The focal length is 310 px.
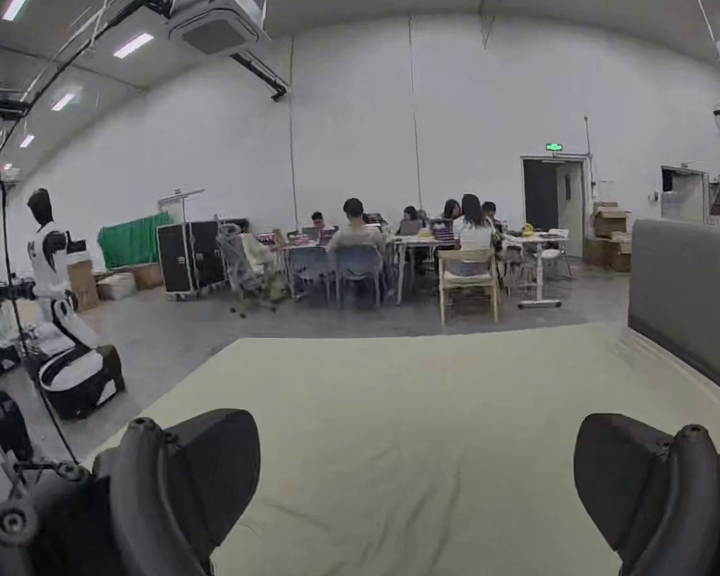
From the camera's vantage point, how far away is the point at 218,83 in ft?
19.911

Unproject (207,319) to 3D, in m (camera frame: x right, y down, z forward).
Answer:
(-2.049, 0.427, 3.902)

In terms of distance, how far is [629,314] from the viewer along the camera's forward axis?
1.094 m

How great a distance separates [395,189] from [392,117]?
58.31 inches

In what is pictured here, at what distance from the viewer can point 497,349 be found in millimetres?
1171

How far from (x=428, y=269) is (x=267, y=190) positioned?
12.839ft

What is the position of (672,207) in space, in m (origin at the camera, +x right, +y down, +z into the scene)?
(4.472, -1.134, 2.830)

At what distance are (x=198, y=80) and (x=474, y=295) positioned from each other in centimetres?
810.5

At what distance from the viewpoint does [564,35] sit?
4199 mm

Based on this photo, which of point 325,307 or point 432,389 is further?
point 325,307

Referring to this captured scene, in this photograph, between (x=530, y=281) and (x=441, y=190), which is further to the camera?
(x=441, y=190)

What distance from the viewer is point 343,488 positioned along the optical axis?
23.91 inches

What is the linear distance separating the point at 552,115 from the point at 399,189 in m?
3.585

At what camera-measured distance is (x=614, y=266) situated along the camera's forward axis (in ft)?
13.636

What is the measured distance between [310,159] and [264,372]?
18.731 ft

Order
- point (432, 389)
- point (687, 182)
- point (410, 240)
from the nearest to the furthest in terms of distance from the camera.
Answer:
point (432, 389)
point (410, 240)
point (687, 182)

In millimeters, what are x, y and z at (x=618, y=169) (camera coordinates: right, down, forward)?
(5441, -2539, 4727)

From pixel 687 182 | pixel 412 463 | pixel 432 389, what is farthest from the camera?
pixel 687 182

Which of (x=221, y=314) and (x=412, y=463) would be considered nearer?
(x=412, y=463)

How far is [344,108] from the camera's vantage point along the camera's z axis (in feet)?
18.610

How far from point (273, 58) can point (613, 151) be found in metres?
7.877

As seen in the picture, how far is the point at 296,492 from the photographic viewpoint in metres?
0.604

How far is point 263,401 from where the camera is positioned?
3.288ft
